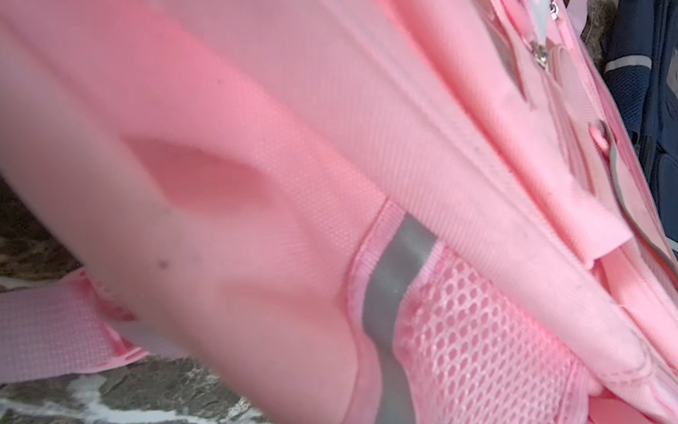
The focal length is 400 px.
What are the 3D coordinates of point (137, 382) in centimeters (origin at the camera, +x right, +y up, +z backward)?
(-7.9, -6.6, -18.5)

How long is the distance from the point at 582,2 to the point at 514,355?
445 millimetres

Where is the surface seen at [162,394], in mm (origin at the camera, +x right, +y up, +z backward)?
(-72, -73, -189)

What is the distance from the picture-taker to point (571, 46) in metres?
0.267

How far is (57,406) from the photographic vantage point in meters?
0.173

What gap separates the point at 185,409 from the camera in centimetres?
19.2

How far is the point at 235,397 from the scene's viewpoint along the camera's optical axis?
8.00 inches

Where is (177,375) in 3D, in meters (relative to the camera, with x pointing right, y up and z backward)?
(-0.067, -0.067, -0.192)

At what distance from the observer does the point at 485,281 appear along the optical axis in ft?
0.323

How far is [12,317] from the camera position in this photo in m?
0.160

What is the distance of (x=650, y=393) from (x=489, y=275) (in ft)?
0.282

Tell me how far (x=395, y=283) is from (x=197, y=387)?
0.461 ft

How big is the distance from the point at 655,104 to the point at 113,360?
0.520 meters

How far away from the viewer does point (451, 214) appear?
0.094m

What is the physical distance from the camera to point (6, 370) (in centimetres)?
16.0

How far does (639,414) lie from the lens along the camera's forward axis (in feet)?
0.416
